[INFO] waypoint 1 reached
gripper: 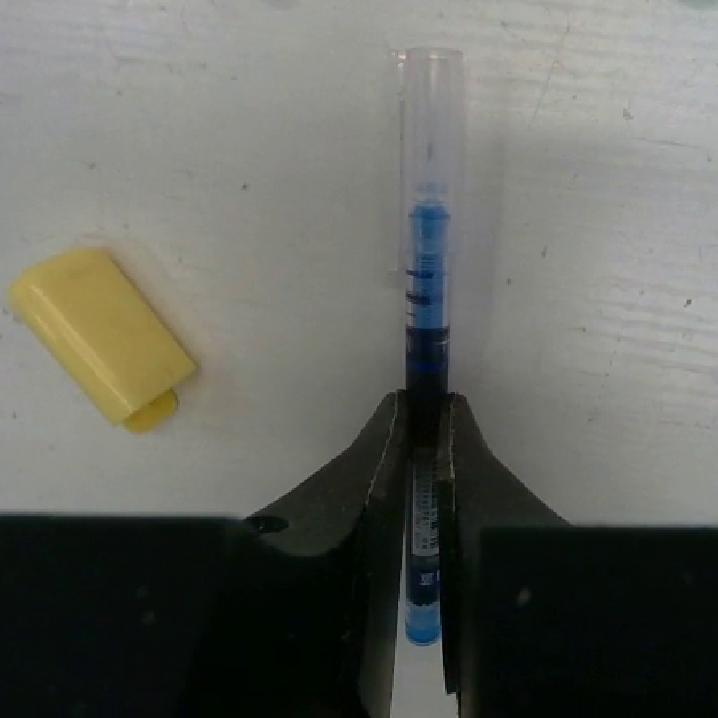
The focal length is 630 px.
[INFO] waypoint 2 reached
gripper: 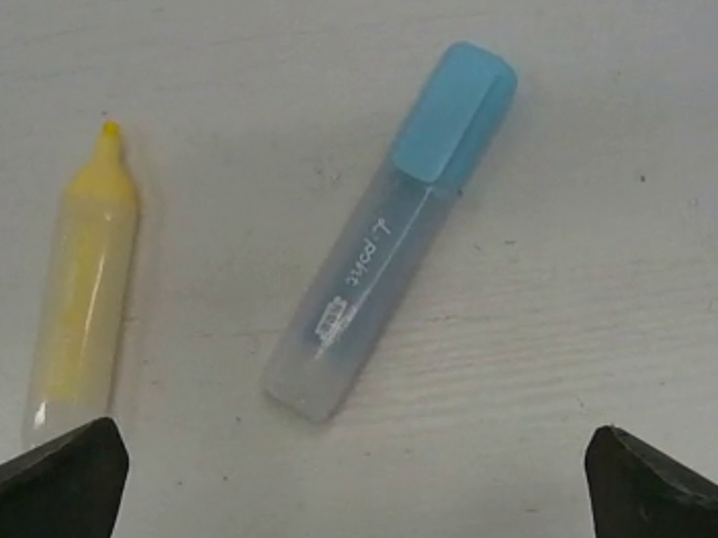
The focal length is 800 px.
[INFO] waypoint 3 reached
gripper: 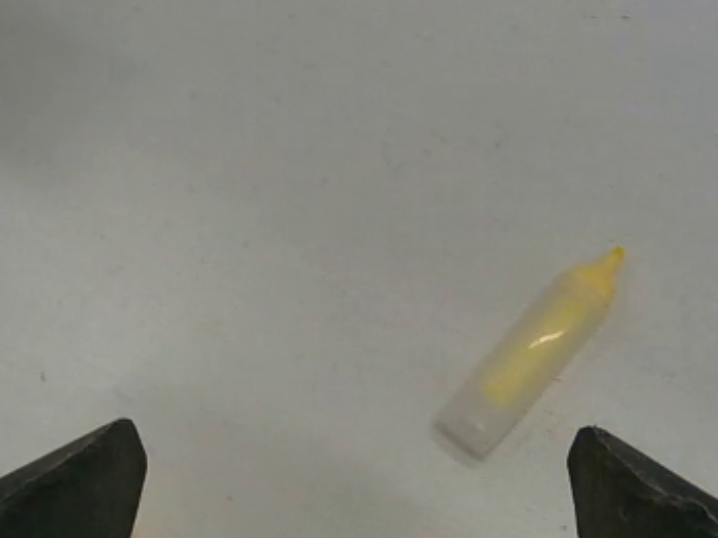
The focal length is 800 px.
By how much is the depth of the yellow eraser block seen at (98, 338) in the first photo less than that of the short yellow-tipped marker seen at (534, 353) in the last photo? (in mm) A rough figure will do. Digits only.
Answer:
162
